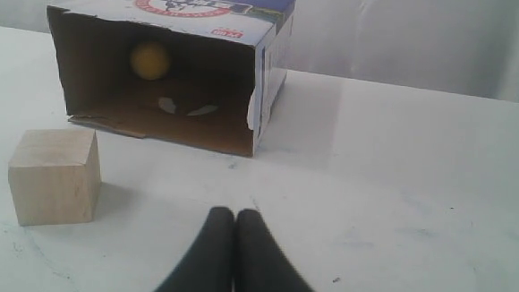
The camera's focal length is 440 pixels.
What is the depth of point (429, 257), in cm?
35.6
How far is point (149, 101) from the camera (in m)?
0.573
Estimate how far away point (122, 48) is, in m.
0.584
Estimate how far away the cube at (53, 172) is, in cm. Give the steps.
Physical size ~ 8.1 cm
Edges: (53, 129), (55, 224)
Size in the image = sqrt((55 - 53)**2 + (224 - 129)**2) = 95 px
Distance from the camera = focal length * physical size / size in the image = 440 * 8.1 / 95 = 37.5 cm
